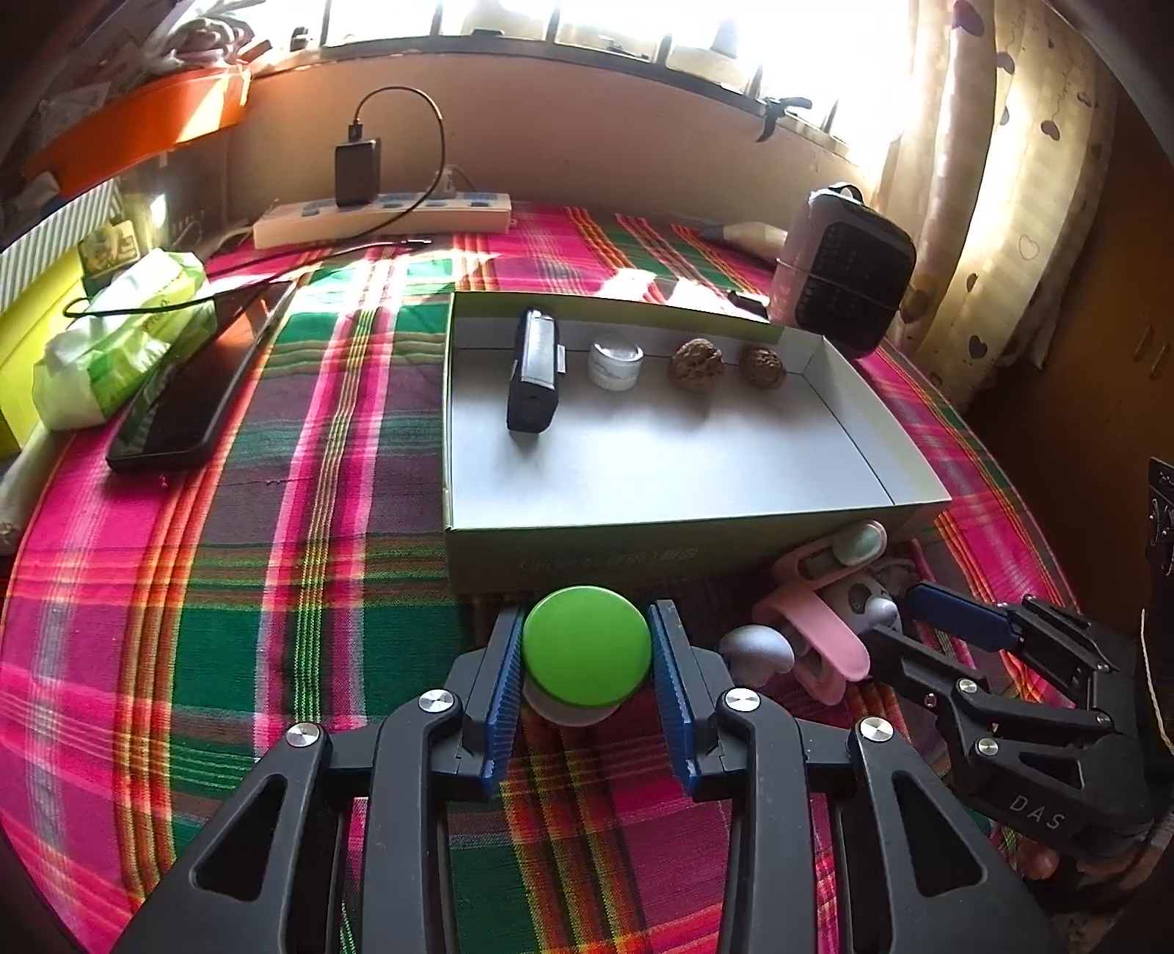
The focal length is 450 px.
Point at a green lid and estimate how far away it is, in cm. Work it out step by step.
Pixel: (585, 646)
Opposite edges: (522, 646), (650, 646)
Apparent size = 650 - 522 = 128 px
Real size ~ 2.9 cm
Distance = focal length * real size / apparent size = 450 * 2.9 / 128 = 10.2 cm
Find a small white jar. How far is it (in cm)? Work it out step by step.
Pixel: (615, 362)
Opposite edges: (587, 359), (640, 371)
Apparent size = sqrt((640 - 587)**2 + (371 - 359)**2) = 54 px
Real size ~ 2.7 cm
Distance = focal length * real size / apparent size = 450 * 2.7 / 54 = 22.5 cm
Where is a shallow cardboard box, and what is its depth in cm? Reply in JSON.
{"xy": [660, 543], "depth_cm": 13.9}
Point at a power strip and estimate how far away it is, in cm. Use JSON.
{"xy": [382, 216], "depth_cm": 31.2}
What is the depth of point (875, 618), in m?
0.141
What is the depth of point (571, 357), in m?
0.235
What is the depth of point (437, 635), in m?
0.131
